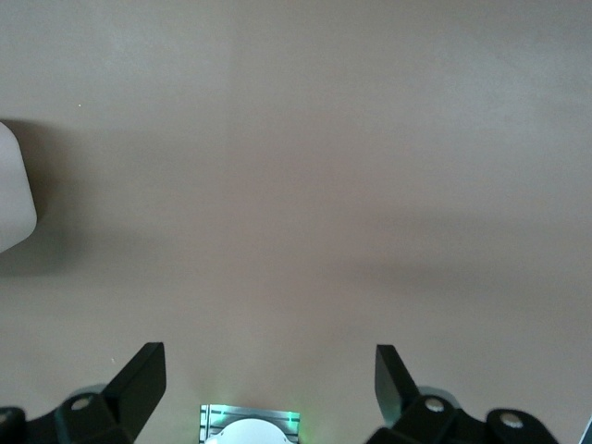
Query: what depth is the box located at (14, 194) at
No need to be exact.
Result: 52 centimetres.
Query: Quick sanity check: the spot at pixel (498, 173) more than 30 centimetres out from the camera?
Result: yes
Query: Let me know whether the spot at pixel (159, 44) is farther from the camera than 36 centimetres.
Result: yes
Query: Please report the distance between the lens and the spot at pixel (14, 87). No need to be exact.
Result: I'd estimate 53 centimetres.
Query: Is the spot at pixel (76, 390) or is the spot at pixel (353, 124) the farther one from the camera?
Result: The spot at pixel (76, 390) is further.
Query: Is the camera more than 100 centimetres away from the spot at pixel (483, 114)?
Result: no
